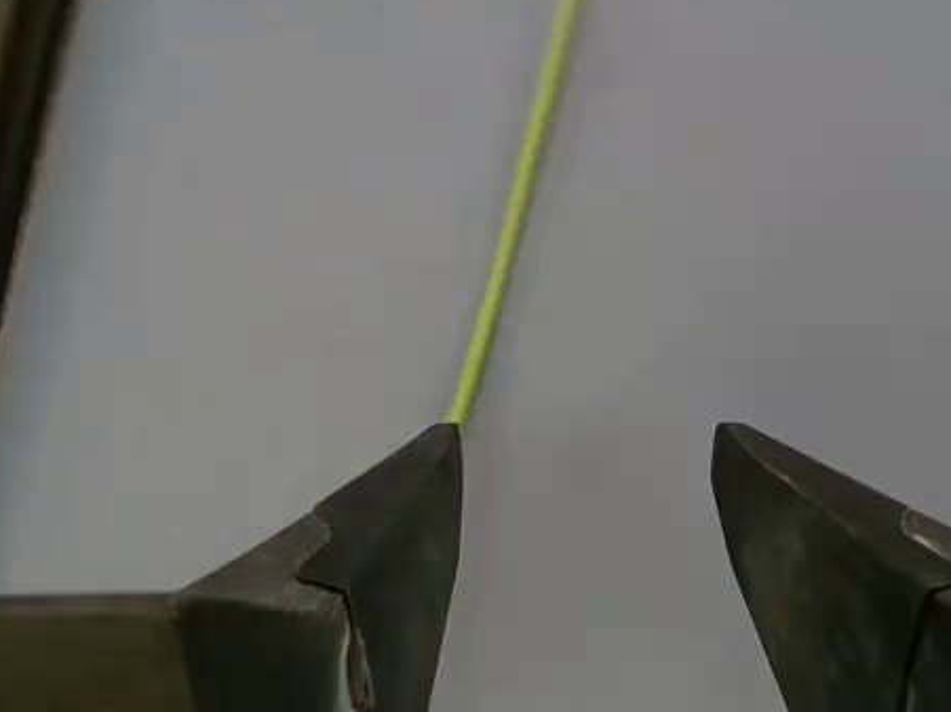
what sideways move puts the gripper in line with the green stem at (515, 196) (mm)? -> 13 millimetres left
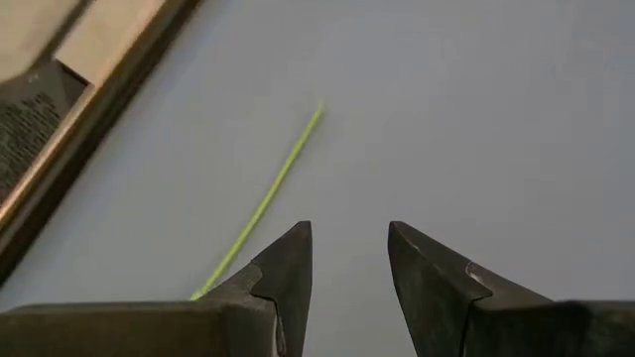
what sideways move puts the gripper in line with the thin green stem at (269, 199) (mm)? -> 51 millimetres left
